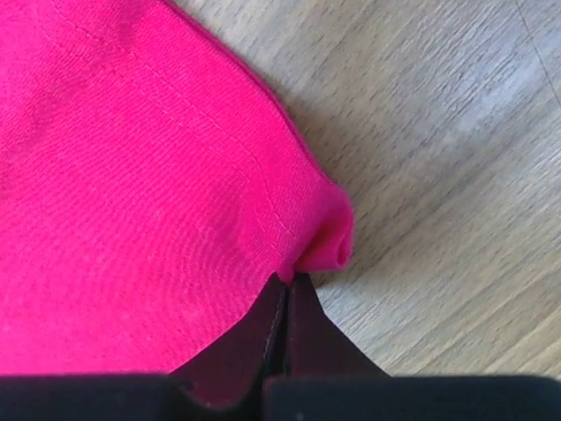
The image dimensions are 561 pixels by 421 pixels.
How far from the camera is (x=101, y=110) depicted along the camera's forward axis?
0.14 metres

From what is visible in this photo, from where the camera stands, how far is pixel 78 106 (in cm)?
14.0

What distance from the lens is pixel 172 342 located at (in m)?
0.17

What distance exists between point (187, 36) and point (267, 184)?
0.134ft

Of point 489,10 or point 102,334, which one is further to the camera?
point 102,334

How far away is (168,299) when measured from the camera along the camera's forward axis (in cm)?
16.0

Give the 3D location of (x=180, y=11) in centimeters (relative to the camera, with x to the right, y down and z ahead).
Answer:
(-2.4, -4.7, 12.8)

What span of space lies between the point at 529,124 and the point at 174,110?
0.09 m

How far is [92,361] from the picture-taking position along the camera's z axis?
0.18 meters

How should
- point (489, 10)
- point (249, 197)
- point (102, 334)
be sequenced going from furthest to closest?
point (102, 334) > point (249, 197) > point (489, 10)

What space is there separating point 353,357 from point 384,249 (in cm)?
6.1

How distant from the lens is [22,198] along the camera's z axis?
15.3cm

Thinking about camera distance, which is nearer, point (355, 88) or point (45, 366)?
point (355, 88)

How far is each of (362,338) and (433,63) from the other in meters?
0.08

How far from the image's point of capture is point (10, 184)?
15.2 centimetres

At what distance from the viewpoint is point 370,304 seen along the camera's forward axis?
152 millimetres

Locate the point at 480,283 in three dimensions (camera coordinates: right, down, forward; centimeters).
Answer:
(5.6, 2.0, 14.4)

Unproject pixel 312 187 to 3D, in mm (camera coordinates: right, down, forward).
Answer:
(8, -6, 134)

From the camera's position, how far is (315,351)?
9.0 cm

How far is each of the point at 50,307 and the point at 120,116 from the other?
0.07 m

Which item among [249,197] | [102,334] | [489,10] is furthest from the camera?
[102,334]

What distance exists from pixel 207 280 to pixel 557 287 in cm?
9.8
